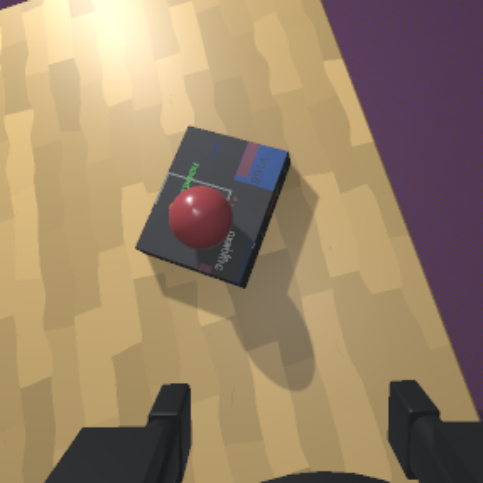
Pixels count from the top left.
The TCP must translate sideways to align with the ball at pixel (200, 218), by 5.7 cm left.
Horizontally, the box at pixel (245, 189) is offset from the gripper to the left.
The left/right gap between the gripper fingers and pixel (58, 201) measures 23.1 cm left.
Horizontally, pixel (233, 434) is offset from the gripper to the left.
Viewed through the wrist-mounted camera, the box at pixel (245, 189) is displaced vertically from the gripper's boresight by 6.2 cm up.
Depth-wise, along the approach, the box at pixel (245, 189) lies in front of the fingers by 28.1 cm.
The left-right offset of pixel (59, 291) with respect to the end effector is 21.5 cm left.
